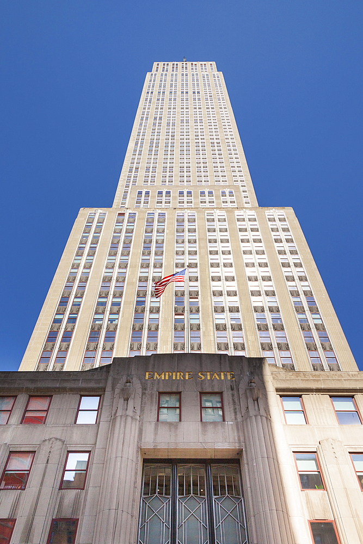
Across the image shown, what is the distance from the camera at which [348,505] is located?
2528cm

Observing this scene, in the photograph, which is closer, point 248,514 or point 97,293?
point 248,514

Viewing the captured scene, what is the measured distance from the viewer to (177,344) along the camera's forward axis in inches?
2501

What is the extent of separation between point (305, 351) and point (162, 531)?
136ft

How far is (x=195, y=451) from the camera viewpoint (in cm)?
2830

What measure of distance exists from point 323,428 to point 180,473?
9952 millimetres

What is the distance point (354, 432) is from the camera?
94.6ft

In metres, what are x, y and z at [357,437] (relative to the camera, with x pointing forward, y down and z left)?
(28.55, 10.87, -11.53)

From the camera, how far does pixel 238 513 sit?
26.5 m

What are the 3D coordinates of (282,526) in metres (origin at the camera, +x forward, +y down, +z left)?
(23.86, 13.95, -5.52)

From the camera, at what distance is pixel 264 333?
65562mm

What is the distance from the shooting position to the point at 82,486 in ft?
87.0

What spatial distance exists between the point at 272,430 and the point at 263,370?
464cm

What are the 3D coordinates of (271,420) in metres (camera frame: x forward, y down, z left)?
(29.05, 9.93, -5.99)

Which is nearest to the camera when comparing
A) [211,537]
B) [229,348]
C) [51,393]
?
[211,537]

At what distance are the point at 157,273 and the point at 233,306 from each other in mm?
14953

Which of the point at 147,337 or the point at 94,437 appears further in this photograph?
the point at 147,337

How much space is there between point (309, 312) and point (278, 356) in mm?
11187

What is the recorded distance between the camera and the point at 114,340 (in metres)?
64.0

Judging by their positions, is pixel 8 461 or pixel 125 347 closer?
pixel 8 461

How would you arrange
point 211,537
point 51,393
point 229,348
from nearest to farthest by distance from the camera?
point 211,537
point 51,393
point 229,348

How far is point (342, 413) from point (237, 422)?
746 centimetres

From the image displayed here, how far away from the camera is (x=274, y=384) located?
103 feet
